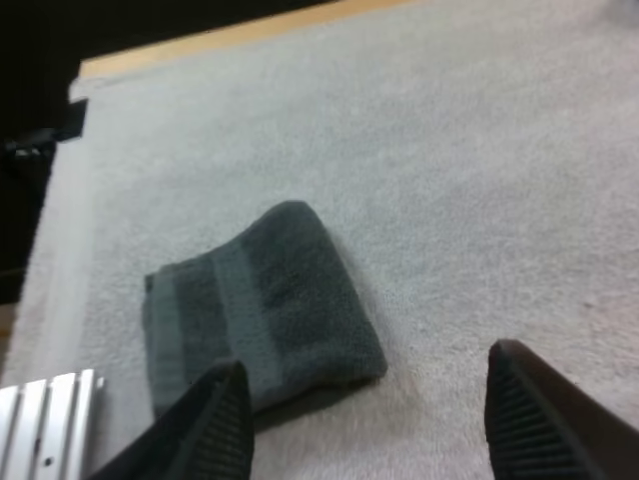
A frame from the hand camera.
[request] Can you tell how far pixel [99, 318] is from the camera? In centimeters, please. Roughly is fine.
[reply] 42 centimeters.
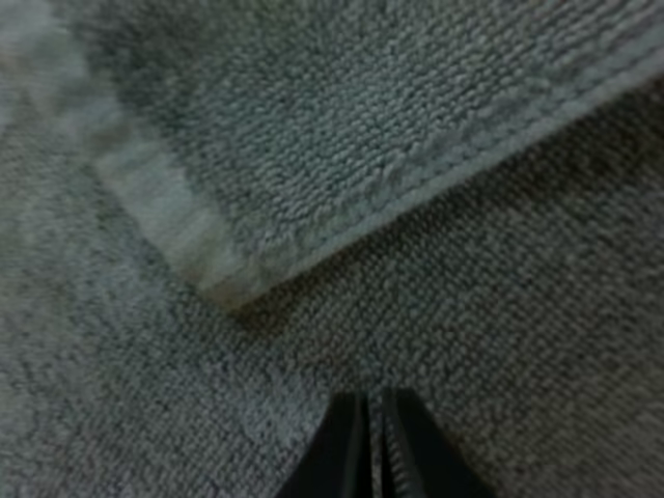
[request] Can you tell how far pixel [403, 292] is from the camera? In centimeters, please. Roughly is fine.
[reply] 12 centimeters.
